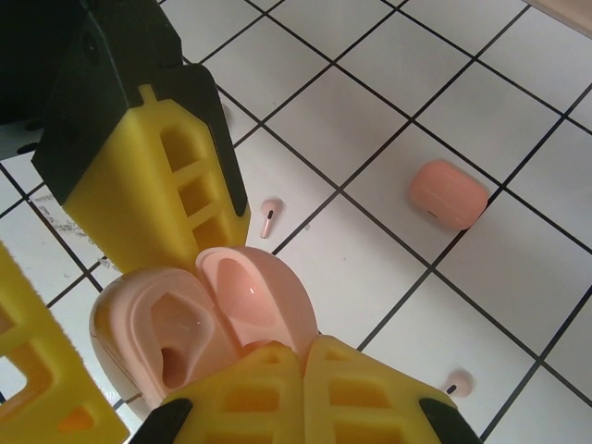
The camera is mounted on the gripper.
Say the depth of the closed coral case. Roughly 293 millimetres
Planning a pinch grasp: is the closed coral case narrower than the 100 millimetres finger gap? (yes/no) Yes
